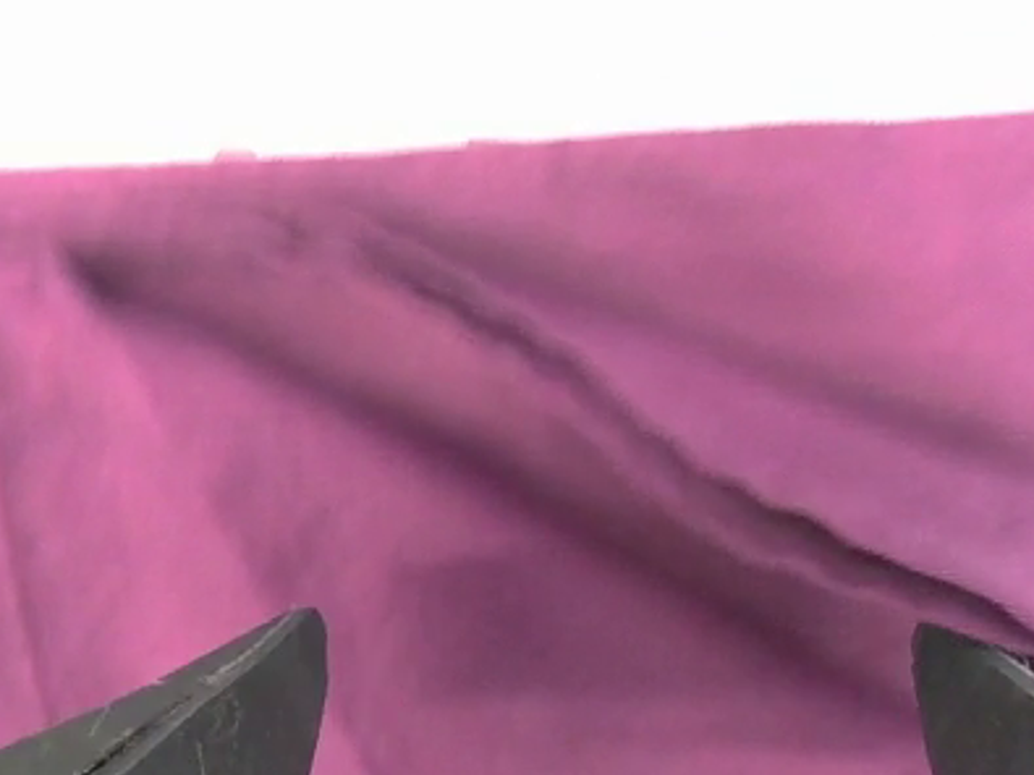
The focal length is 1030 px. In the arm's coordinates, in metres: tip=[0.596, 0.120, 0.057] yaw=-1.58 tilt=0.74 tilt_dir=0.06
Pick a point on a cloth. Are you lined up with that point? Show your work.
Cloth: at (621, 438)
Going straight down, the gripper lands at: (633, 587)
Gap right in the image ≈ -0.001 m
Gap up in the image ≈ 0.026 m
Image right, in the arm's axes = (cos(yaw), sin(yaw)) = (cos(-1.58), sin(-1.58)) = (-0.009, -1.000)
Image up, in the arm's axes = (-sin(yaw), cos(yaw)) = (1.000, -0.009)
Move = gap right · image right + gap up · image up = -0.001 · (-0.009, -1.000) + 0.026 · (1.000, -0.009) = (0.026, 0.001) m
Target = tip + move = (0.596, 0.120) + (0.026, 0.001) = (0.622, 0.121) m
Length of the move = √(0.026² + 0.001²) = 0.026 m
Lined up (within 0.02 m)? 0.026 ≥ 0.02, so no
